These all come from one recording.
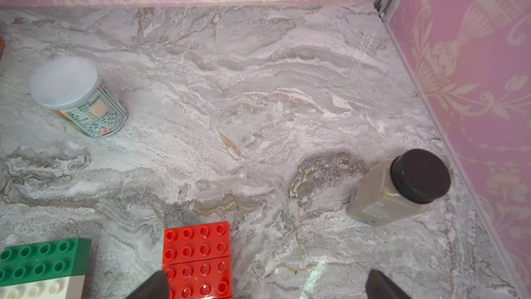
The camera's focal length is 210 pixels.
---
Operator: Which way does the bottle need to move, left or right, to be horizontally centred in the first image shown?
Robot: left
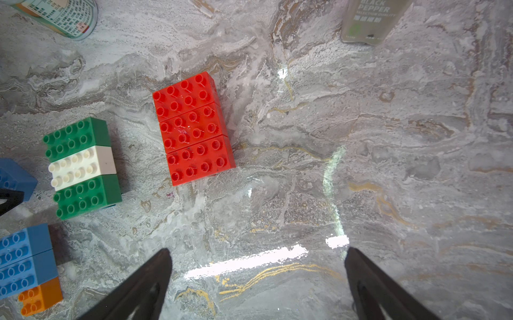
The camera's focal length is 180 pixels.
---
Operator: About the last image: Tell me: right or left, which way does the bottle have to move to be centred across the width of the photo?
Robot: right
